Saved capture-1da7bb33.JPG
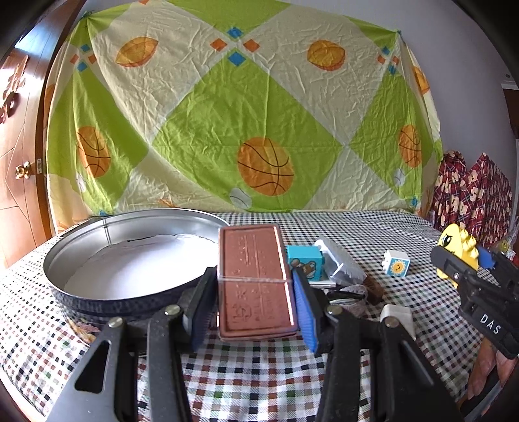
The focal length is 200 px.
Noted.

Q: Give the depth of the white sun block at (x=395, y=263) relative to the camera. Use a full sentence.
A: The depth of the white sun block at (x=395, y=263) is 24.9 cm.
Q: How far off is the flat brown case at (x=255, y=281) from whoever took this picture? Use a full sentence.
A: From the lens, the flat brown case at (x=255, y=281) is about 10.7 cm away.
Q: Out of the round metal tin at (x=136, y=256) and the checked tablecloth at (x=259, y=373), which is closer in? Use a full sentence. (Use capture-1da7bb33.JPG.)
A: Comparing the round metal tin at (x=136, y=256) and the checked tablecloth at (x=259, y=373), the smaller distance from the camera belongs to the checked tablecloth.
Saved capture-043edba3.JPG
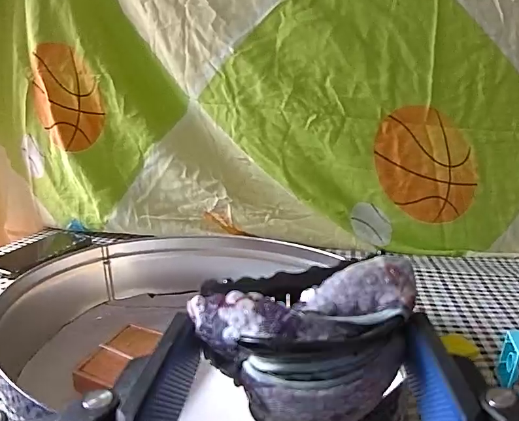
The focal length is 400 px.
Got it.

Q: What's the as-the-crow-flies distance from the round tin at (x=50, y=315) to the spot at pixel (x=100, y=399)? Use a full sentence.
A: The vector from the round tin at (x=50, y=315) to the spot at pixel (x=100, y=399) has a length of 24.1 cm.
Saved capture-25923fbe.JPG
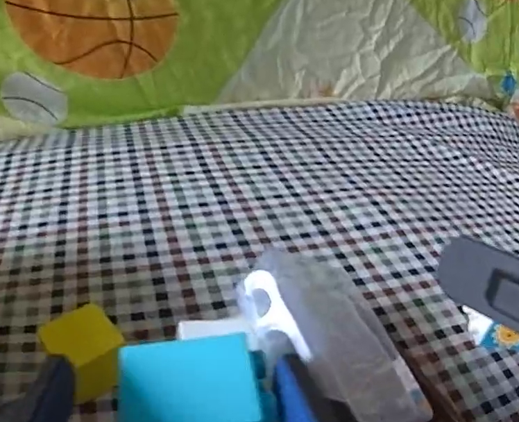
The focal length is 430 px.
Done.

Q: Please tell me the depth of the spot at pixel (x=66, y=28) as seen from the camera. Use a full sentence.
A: The distance between the lens and the spot at pixel (x=66, y=28) is 32.4 cm.
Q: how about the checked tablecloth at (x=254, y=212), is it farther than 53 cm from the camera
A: No
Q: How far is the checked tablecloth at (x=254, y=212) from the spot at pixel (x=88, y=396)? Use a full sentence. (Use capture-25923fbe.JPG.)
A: Taking depth into account, the checked tablecloth at (x=254, y=212) and the spot at pixel (x=88, y=396) are 17.0 cm apart.
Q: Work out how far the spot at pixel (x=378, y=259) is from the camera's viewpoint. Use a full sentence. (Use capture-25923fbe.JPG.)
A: The range from the camera to the spot at pixel (x=378, y=259) is 25.8 cm.
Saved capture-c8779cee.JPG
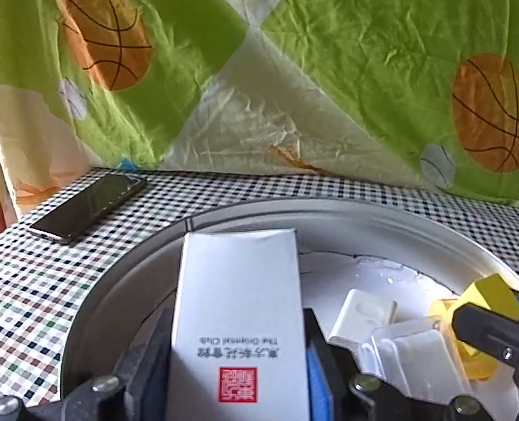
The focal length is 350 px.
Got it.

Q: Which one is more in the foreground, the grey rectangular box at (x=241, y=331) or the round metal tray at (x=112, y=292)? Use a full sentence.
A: Of the grey rectangular box at (x=241, y=331) and the round metal tray at (x=112, y=292), nearest the camera position is the grey rectangular box.
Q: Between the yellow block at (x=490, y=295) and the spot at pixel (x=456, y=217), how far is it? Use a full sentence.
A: The spot at pixel (x=456, y=217) and the yellow block at (x=490, y=295) sit about 28.8 cm from each other.
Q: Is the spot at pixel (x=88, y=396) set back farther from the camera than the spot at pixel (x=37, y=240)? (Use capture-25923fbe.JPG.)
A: No
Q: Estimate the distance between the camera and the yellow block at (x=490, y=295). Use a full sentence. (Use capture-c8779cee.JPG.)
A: The yellow block at (x=490, y=295) lies at roughly 13.0 cm from the camera.
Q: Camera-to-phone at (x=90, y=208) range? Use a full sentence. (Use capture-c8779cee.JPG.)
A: The z-distance from the camera to the phone at (x=90, y=208) is 36.9 cm.
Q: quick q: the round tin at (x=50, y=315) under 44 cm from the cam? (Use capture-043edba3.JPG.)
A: Yes
